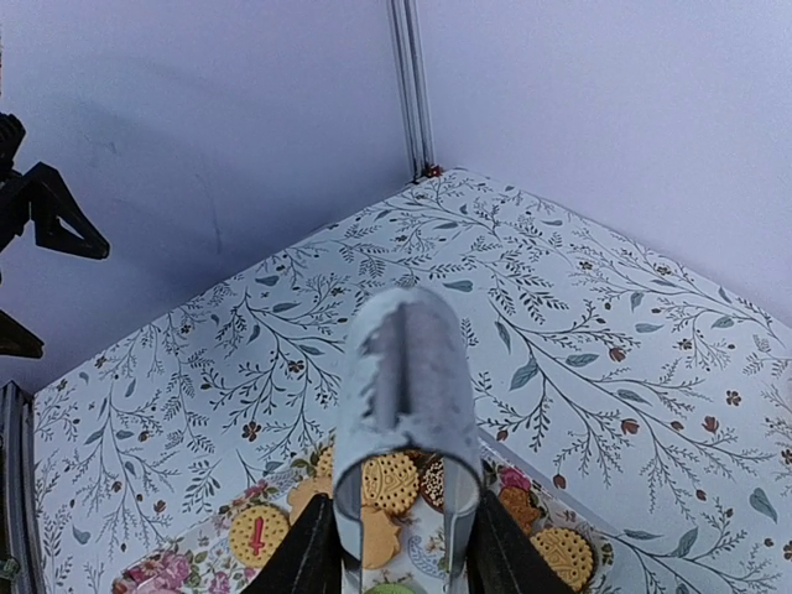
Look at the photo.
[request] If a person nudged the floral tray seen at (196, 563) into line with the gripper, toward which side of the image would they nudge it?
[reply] Right.
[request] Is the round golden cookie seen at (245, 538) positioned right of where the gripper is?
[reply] No.
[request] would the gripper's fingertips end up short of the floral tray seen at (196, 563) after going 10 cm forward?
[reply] No.
